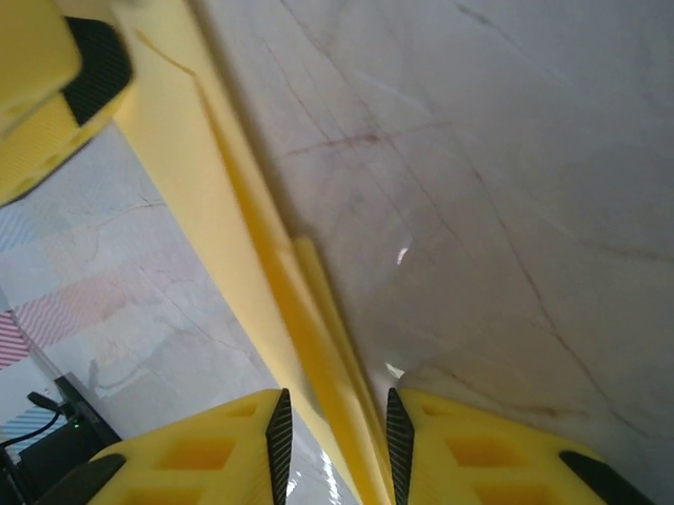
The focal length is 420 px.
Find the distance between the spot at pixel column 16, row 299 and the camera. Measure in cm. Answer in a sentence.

The z-distance from the camera to the spot at pixel column 16, row 299 is 48.4 cm.

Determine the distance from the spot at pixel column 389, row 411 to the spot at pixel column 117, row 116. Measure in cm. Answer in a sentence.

A straight line from the spot at pixel column 389, row 411 to the spot at pixel column 117, row 116 would be 11.7 cm long.

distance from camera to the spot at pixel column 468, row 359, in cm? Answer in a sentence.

From the lens, the spot at pixel column 468, row 359 is about 7.5 cm away.

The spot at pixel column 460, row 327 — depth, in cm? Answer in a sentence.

Seen from the camera, the spot at pixel column 460, row 327 lies at a depth of 7.3 cm.

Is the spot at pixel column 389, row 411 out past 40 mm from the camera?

yes

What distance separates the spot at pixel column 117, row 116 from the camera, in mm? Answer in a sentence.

The depth of the spot at pixel column 117, row 116 is 127 mm.

